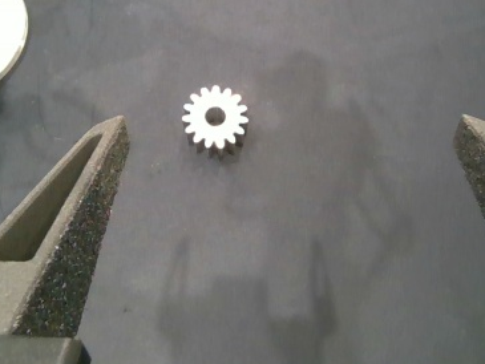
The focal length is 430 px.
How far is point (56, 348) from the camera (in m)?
0.063
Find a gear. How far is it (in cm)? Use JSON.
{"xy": [214, 120], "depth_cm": 34.5}
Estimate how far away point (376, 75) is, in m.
0.379
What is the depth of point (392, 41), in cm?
38.8
